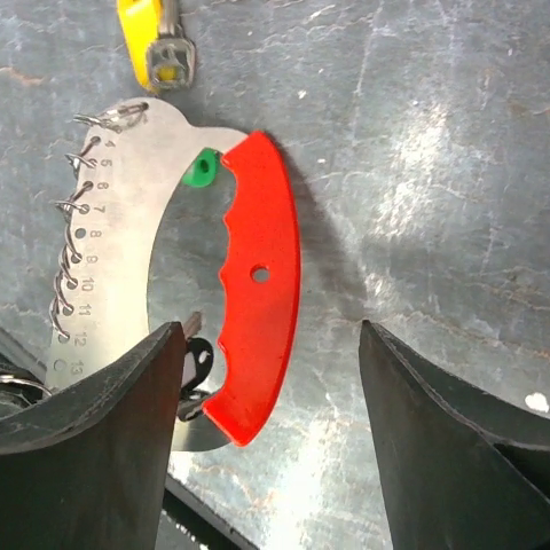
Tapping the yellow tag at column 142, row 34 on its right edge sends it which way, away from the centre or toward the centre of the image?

away from the centre

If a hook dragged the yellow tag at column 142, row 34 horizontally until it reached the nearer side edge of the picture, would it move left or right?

left

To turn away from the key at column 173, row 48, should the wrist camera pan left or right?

right

